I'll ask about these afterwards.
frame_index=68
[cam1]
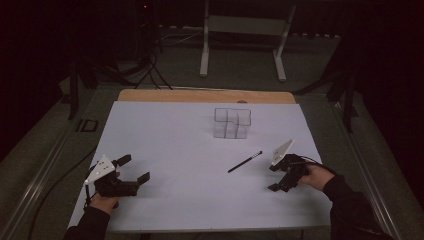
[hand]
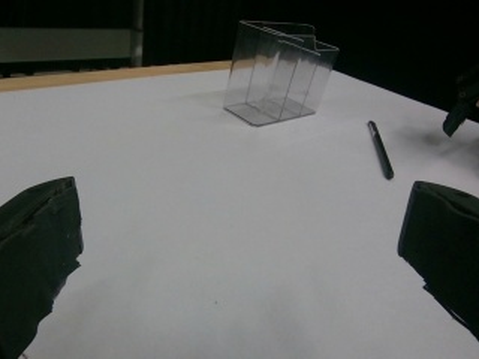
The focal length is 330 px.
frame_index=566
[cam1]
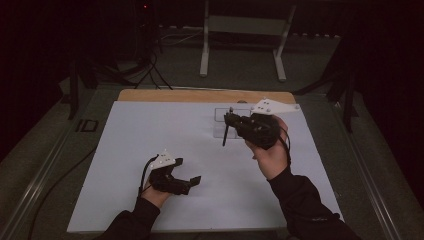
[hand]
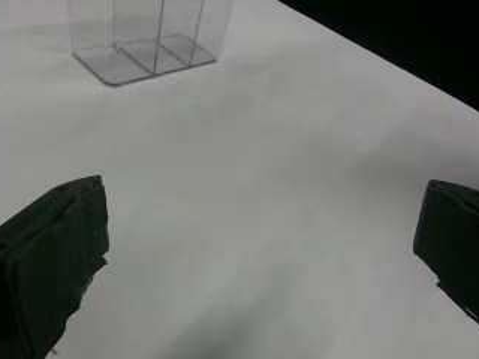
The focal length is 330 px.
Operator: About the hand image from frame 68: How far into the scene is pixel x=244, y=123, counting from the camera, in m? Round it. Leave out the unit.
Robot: 0.38
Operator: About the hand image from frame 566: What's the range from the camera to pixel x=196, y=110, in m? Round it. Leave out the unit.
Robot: 0.26
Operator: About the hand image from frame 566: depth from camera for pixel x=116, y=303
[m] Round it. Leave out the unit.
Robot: 0.14
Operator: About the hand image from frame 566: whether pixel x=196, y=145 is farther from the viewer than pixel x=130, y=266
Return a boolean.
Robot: True
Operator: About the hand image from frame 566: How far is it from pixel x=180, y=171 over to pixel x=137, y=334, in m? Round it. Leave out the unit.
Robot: 0.10
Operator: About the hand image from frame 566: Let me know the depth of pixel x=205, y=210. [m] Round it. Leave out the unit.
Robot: 0.20
